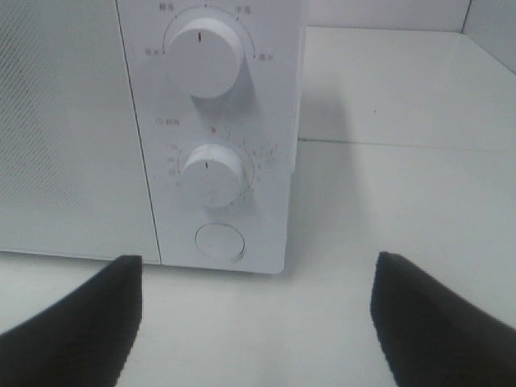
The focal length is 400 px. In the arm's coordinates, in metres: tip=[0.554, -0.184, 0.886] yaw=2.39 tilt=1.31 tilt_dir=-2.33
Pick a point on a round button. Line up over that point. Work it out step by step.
Round button: pixel (219, 240)
Going straight down, the gripper lands: below the picture
Gap right in the picture ≈ -0.021 m
Gap up in the picture ≈ 0.126 m
Picture right, in the arm's axes = (cos(yaw), sin(yaw)) = (cos(2.39), sin(2.39)) = (-0.731, 0.683)
Picture up, in the arm's axes = (-sin(yaw), cos(yaw)) = (-0.683, -0.731)
Move = gap right × picture right + gap up × picture up = -0.021 × (-0.731, 0.683) + 0.126 × (-0.683, -0.731) = (-0.071, -0.106) m
New position = tip + move = (0.554, -0.184) + (-0.071, -0.106) = (0.483, -0.290) m
Distance to move = √((-0.071)² + (-0.106)²) = 0.128 m
Lined up to begin with (within 0.02 m)? 0.128 ≥ 0.02, so no
